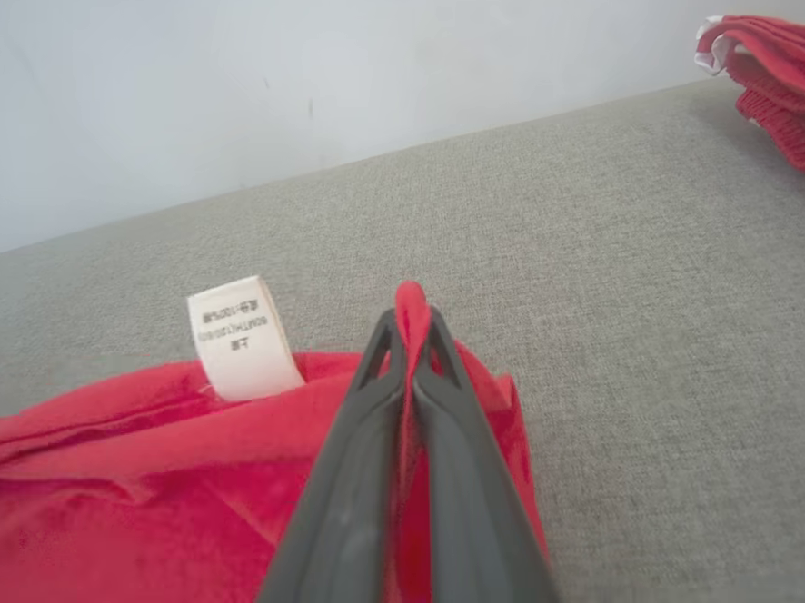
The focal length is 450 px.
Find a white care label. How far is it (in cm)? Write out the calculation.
Position in the image: (241, 337)
Opposite edges: (198, 358), (283, 326)
Size in the image = √((283 - 198)² + (358 - 326)²) = 91 px
Physical size ≈ 2.6 cm
Depth = focal length · physical size / size in the image = 450 · 2.6 / 91 = 12.9 cm
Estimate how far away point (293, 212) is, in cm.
29.9
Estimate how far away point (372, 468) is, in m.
0.068
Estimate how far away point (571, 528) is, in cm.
12.6
